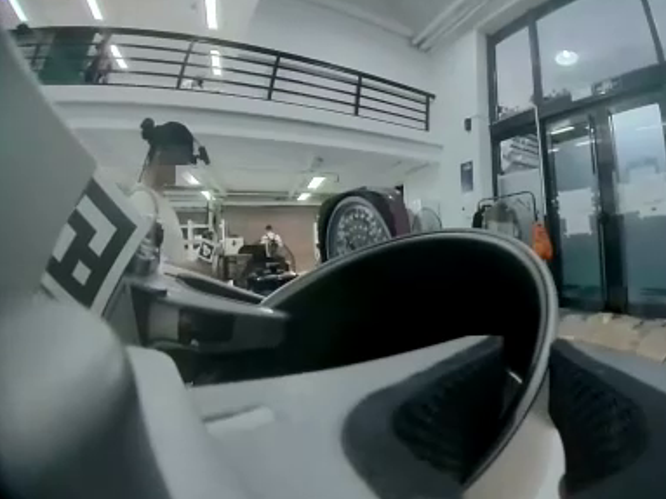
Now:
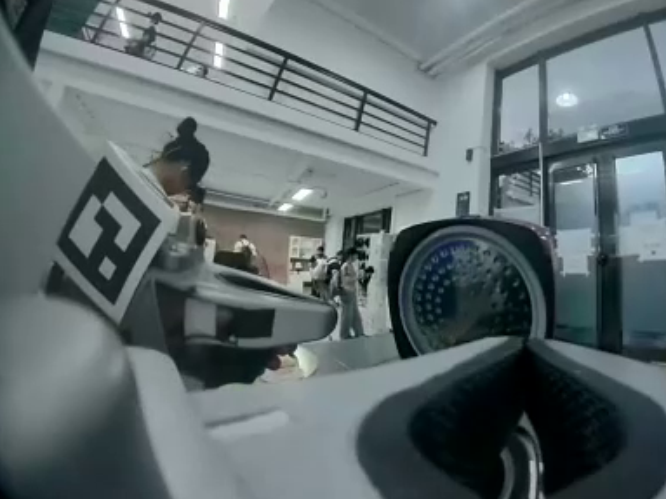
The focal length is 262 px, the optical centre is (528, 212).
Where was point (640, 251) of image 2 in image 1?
[641, 207]
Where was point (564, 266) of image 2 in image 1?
[567, 227]
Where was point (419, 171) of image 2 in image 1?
[422, 146]
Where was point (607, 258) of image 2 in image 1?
[608, 216]
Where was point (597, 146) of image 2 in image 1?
[591, 104]
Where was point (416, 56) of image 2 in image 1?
[406, 32]
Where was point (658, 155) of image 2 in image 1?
[654, 108]
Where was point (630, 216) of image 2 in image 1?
[629, 173]
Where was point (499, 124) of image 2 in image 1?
[496, 90]
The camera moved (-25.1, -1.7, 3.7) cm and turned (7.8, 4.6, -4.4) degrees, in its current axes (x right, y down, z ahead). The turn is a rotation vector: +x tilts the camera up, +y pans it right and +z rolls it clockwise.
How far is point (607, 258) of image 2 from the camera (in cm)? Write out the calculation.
In image 1: (608, 216)
Lens distortion: small
With the camera's turn undone = (608, 216) rotated by (-7.8, -4.6, 4.4) degrees = (584, 257)
Parallax in x = 584 - 607 = -23 px
Pixels from centre = 584 - 528 = 56 px
Depth = (focal length · move right - pixels from centre · move ahead) / parallax = (262 · (-25.1) - 56 · 3.7) / (-23) = (-6576.2 - 207.2) / (-23) = -6783.4 / (-23) = 294.9 cm
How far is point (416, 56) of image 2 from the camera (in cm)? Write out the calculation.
In image 1: (406, 32)
Lens distortion: too large to triangulate
Depth by eye ≈ 423.6 cm
